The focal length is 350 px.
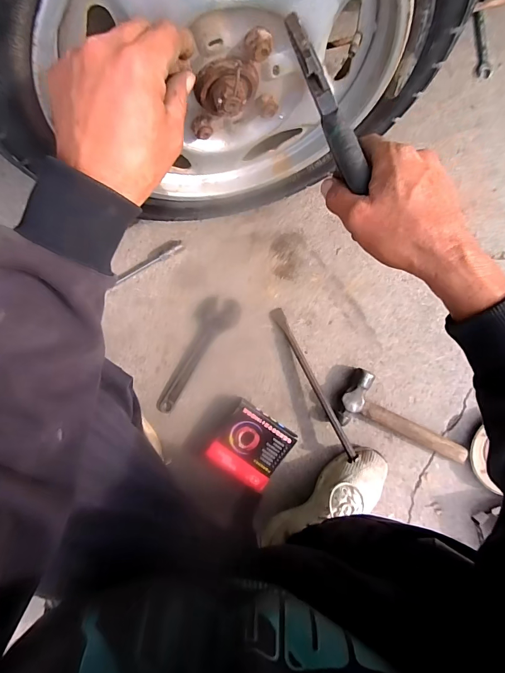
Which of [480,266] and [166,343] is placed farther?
[166,343]

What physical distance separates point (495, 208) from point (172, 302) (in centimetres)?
61.8

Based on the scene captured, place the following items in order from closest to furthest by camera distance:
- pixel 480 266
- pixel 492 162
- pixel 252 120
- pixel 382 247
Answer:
pixel 480 266
pixel 382 247
pixel 252 120
pixel 492 162

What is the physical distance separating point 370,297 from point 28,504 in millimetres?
581

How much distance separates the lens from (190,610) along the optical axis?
0.884 feet

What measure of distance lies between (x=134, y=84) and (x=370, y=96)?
26.7cm

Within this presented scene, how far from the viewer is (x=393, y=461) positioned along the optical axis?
0.660 metres

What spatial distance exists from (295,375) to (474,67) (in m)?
0.646

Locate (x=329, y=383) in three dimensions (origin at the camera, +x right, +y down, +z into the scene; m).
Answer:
(0.143, 0.087, 0.655)

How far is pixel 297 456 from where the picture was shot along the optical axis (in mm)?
659

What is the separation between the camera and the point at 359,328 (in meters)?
0.655

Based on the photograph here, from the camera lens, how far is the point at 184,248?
0.654m

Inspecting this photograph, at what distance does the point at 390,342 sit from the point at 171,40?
563 millimetres

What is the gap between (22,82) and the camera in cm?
25.6

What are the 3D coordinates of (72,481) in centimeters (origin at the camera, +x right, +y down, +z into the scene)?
(-15.9, 12.8, 31.0)

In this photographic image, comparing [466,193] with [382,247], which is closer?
[382,247]

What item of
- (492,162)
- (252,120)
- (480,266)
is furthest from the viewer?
(492,162)

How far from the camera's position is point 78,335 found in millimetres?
272

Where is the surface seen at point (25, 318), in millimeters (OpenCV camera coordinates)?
(-154, -12, 238)

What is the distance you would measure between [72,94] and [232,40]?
15.3cm

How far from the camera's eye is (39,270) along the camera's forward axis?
0.740 ft

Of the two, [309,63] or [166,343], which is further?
[166,343]

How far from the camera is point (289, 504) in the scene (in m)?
0.647
